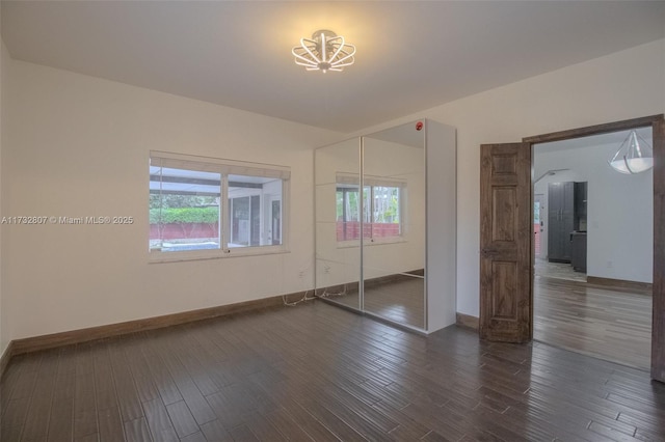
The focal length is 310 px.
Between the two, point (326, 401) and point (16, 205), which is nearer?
point (326, 401)

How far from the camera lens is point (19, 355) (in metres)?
3.06

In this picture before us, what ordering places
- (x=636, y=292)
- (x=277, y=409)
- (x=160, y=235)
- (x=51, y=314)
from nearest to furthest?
(x=277, y=409)
(x=51, y=314)
(x=160, y=235)
(x=636, y=292)

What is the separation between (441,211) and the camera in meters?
3.87

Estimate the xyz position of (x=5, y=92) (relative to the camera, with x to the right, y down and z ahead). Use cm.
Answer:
(-307, -121, 291)

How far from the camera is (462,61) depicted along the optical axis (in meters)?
3.07

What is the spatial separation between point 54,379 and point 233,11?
11.1 ft

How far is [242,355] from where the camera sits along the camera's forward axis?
3129 millimetres

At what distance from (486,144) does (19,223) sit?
5.04m

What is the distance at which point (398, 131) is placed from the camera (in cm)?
409

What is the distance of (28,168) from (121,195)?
81 cm

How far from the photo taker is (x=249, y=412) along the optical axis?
2.22 m

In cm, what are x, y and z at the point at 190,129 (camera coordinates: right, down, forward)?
(-189, -122, 411)

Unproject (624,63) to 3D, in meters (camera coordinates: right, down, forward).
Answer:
(2.70, -1.45, 2.86)

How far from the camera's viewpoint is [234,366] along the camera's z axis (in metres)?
2.89

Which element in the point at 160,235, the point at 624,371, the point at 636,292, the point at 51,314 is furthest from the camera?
the point at 636,292

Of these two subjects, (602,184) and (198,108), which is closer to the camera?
(198,108)

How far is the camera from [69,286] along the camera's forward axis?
334cm

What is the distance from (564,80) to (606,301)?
12.6ft

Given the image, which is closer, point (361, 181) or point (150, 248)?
point (150, 248)

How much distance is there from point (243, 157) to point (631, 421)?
4772 millimetres

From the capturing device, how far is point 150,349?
3252 mm

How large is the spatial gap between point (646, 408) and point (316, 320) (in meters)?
3.17
